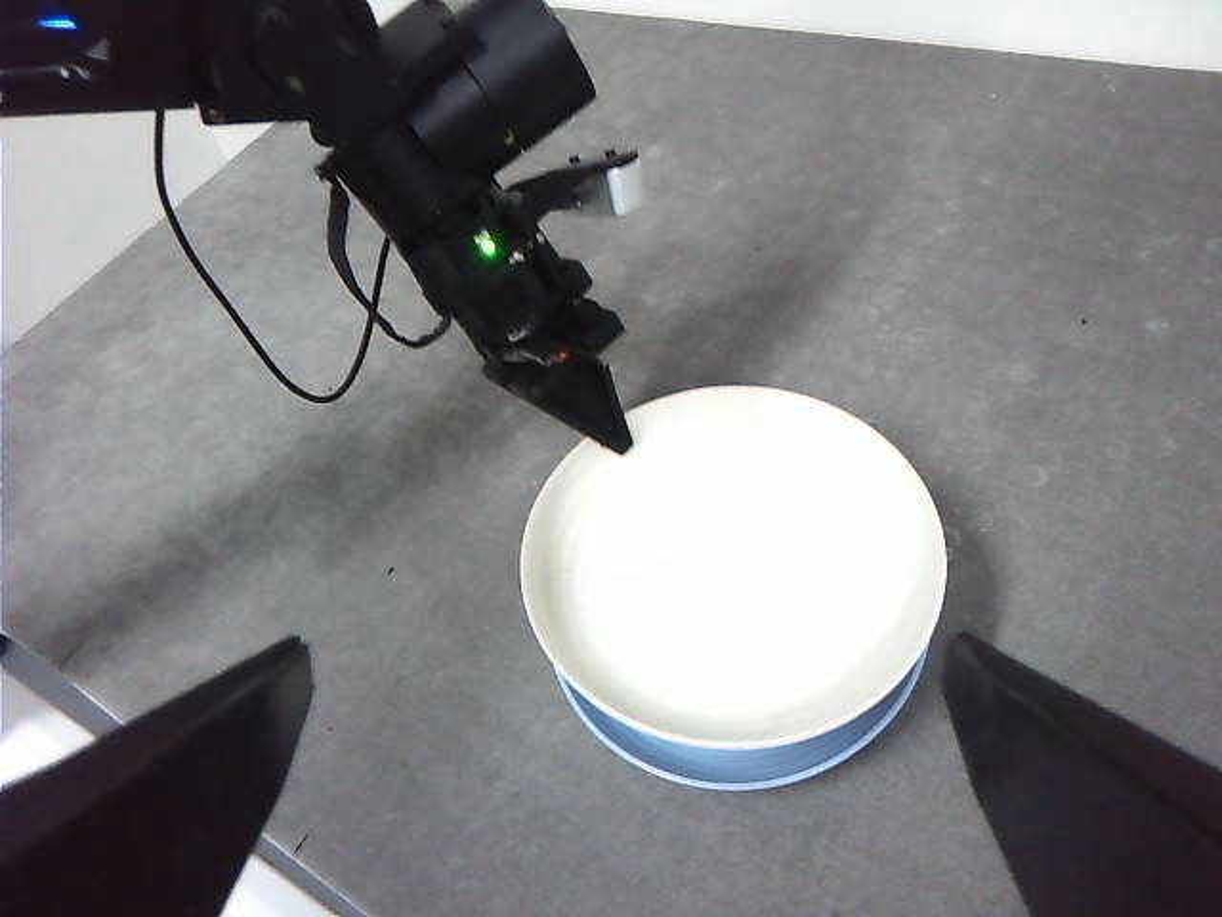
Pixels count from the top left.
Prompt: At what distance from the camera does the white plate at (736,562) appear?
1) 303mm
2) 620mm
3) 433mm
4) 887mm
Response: 3) 433mm

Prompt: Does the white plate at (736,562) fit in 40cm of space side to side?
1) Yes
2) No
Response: 1) Yes

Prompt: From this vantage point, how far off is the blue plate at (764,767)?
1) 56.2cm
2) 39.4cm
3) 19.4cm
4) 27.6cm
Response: 2) 39.4cm

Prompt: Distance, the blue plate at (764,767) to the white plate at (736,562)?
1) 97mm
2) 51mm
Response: 1) 97mm

